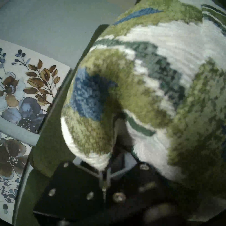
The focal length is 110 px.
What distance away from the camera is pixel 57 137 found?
458 mm

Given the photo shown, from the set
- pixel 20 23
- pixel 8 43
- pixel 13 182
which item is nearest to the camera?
pixel 13 182

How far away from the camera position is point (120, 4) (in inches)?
51.25

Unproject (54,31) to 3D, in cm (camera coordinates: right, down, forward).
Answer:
(-56.5, -80.7, 93.5)

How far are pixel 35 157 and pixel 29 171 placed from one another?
1.363 feet

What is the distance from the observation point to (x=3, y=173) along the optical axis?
0.60 meters

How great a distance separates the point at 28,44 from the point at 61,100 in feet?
2.72

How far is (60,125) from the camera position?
18.64 inches

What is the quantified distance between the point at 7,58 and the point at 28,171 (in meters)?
0.94

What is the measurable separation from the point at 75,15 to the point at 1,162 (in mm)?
1567

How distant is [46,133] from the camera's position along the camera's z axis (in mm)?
473

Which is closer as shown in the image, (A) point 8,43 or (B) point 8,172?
(B) point 8,172

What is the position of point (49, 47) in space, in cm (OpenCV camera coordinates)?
(-57.1, -60.0, 89.6)

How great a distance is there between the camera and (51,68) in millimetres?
848

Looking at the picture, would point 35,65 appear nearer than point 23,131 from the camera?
No

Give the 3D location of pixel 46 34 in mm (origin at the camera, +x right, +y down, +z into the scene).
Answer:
(-627, -761, 904)

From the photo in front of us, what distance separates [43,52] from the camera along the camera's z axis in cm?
86.9

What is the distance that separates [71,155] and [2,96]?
30.76 inches

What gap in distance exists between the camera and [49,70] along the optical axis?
0.84 m

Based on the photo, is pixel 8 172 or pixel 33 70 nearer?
pixel 8 172

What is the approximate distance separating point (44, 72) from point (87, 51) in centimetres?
46.1

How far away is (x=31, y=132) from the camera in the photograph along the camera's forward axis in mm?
734

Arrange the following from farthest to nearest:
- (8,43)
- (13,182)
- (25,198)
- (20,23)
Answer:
(20,23), (8,43), (13,182), (25,198)
